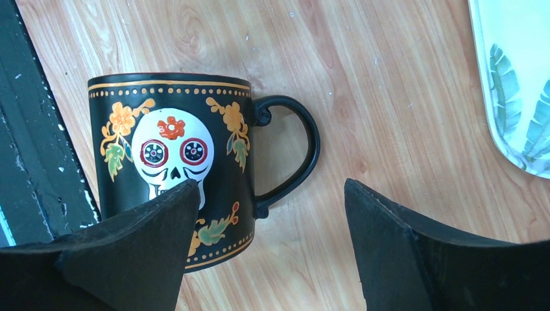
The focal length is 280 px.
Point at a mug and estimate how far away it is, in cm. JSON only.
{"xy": [174, 120], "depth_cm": 14.6}
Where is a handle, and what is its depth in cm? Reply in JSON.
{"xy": [281, 100], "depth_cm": 21.4}
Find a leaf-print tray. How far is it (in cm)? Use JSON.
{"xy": [510, 22], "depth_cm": 18.1}
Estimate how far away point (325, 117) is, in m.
0.222
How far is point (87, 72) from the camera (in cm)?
26.9
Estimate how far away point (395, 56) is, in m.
0.204
